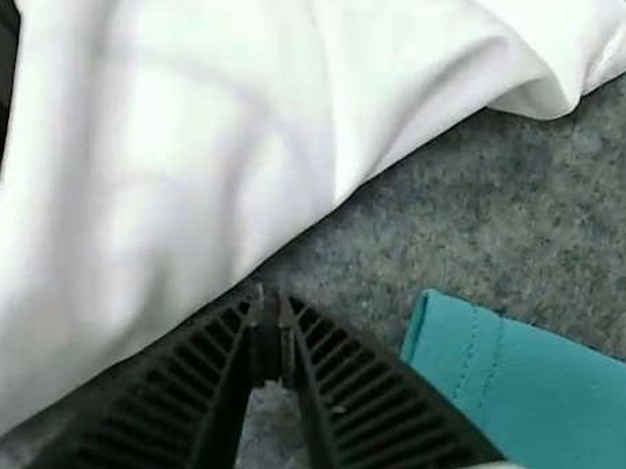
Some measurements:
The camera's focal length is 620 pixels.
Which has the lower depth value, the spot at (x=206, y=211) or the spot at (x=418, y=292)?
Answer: the spot at (x=206, y=211)
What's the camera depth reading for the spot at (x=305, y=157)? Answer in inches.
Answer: 5.3 inches
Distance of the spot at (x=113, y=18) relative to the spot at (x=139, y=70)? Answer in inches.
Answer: 0.4 inches
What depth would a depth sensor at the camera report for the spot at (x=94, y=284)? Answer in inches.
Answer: 4.3 inches
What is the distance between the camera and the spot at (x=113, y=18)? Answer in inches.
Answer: 4.4 inches
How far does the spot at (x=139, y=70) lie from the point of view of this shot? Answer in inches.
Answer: 4.5 inches
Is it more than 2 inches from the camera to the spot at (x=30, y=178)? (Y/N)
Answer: Y
